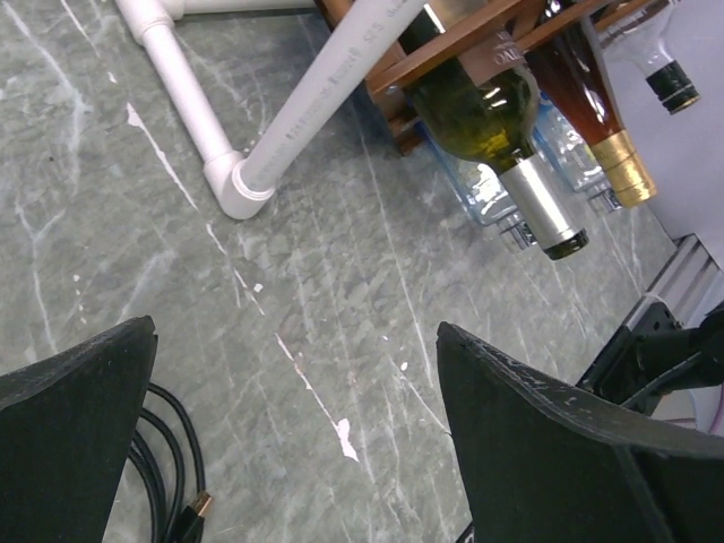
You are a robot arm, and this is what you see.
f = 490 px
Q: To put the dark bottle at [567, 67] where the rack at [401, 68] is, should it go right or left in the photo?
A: left
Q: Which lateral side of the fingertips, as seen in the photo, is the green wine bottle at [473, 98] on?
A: right
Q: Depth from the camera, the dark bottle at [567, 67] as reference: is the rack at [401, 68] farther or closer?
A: closer
